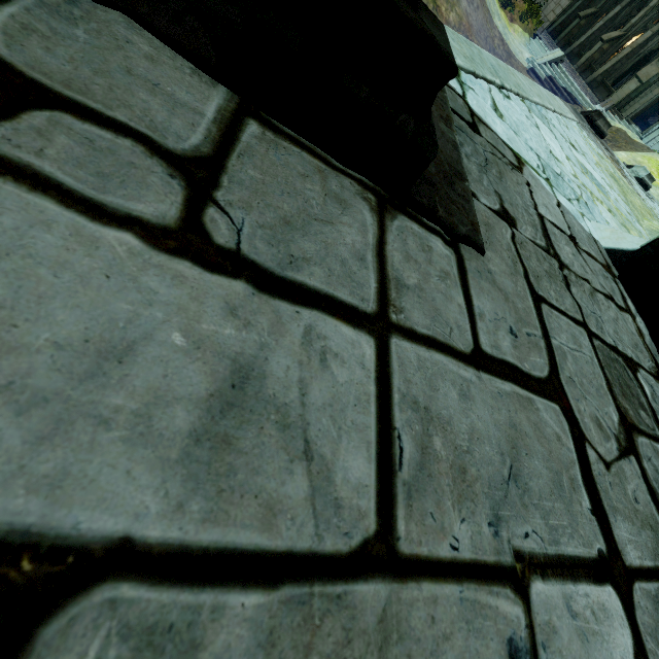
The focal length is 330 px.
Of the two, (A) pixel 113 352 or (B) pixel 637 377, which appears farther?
(B) pixel 637 377

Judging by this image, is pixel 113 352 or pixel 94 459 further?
pixel 113 352

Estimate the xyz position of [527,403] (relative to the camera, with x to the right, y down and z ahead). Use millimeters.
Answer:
(710, 264, 1181)

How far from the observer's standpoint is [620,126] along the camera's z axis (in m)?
17.1

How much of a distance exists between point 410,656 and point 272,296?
0.75 m

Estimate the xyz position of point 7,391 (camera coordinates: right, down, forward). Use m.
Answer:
(-0.44, 0.08, 0.45)

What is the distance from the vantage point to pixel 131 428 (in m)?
0.50

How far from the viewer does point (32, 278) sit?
0.52 meters

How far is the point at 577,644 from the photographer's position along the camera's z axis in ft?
2.66

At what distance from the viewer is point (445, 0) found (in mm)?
12703

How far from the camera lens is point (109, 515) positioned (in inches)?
17.7

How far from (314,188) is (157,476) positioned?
867 millimetres

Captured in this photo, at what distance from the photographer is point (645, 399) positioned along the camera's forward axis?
1.91m

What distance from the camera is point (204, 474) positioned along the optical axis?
539 millimetres

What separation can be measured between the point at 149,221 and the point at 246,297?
242mm

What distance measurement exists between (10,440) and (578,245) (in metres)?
3.45

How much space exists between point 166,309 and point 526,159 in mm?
3501

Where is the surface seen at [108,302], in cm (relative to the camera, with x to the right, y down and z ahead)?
(-38, -5, 57)

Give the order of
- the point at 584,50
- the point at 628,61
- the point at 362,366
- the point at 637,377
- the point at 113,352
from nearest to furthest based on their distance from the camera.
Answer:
1. the point at 113,352
2. the point at 362,366
3. the point at 637,377
4. the point at 628,61
5. the point at 584,50

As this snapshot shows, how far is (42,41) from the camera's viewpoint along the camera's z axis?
725mm

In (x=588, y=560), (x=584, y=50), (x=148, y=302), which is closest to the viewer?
(x=148, y=302)

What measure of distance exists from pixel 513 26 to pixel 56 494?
2760cm

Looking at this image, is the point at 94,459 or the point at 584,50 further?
the point at 584,50
